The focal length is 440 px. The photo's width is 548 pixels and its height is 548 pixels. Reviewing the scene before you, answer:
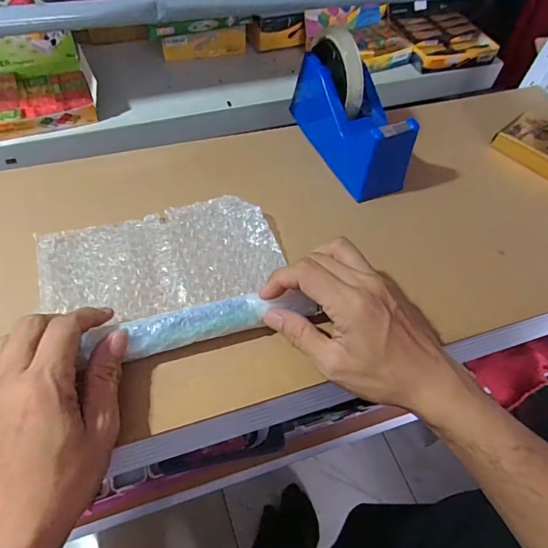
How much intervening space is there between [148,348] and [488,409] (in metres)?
0.241

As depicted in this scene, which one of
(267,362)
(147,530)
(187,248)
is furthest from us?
(147,530)

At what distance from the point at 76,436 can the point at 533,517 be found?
0.293 metres

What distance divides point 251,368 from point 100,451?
125mm

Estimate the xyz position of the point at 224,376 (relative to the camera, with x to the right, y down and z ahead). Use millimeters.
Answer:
(-39, 81, 343)

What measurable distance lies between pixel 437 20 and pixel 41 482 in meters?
0.829

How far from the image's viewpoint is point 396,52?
2.186 ft

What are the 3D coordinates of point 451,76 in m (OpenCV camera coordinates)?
(0.298, -0.332, 0.738)

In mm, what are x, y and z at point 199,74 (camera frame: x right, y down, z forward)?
(-107, -285, 623)

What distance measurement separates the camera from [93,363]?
0.292 metres

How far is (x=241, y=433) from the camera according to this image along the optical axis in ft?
1.576

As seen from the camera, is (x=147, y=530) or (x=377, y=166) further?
(x=147, y=530)

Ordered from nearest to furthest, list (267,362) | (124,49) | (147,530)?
(267,362)
(124,49)
(147,530)

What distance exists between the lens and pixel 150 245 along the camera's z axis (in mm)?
387

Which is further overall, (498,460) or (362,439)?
(362,439)

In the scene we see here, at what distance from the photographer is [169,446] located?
1.578 ft

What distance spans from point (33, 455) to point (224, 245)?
220mm

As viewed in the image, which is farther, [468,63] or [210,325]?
[468,63]

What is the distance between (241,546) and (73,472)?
2.607ft

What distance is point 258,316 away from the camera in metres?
0.334

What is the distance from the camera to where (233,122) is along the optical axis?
0.573 m

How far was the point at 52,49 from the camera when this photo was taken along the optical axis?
1.817ft

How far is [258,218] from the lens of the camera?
1.330 feet
